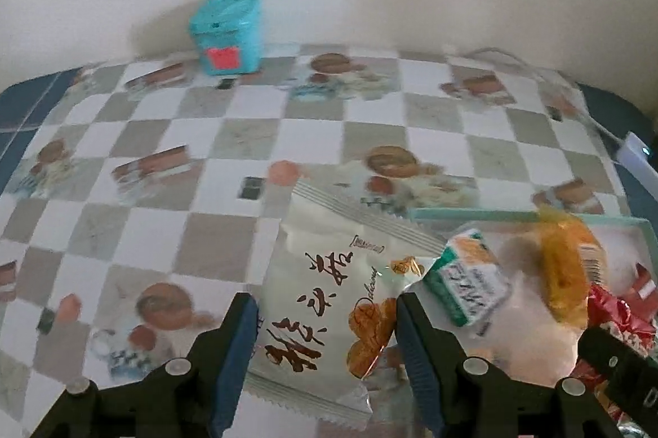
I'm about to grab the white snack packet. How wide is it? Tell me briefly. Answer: Roughly 5.0 cm.
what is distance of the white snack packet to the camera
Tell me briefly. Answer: That's 12.4 cm.
